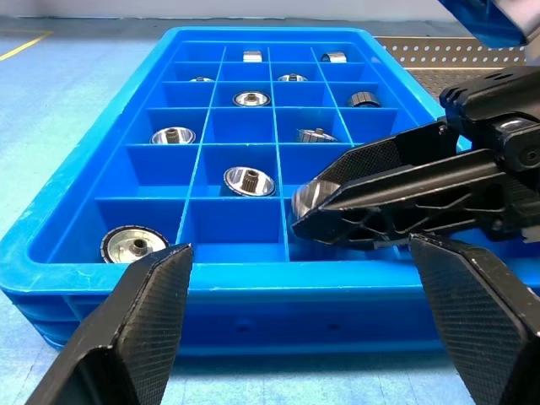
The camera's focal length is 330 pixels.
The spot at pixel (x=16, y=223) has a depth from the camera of 13.1 cm.
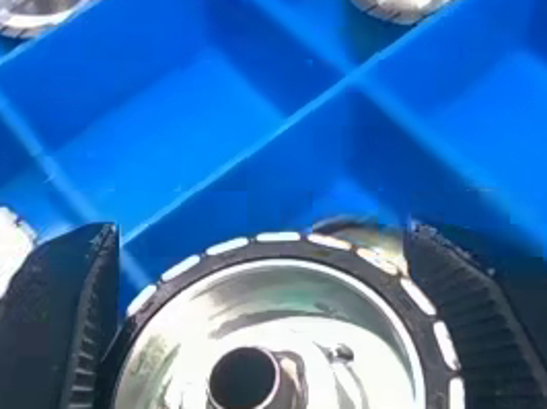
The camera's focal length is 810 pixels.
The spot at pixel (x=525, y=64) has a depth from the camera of 20.3 cm.
